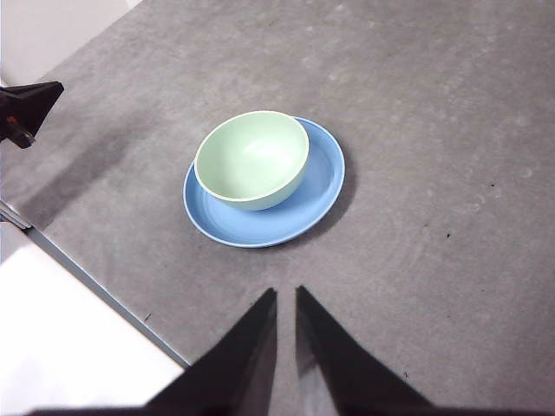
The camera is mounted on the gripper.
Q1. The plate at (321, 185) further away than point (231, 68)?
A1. no

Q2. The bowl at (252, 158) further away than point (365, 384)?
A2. yes

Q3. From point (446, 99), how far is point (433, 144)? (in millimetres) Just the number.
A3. 80

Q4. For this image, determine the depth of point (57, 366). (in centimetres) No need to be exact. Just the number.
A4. 41

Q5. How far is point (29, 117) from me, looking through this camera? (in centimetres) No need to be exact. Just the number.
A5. 47

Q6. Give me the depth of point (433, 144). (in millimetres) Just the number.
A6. 475

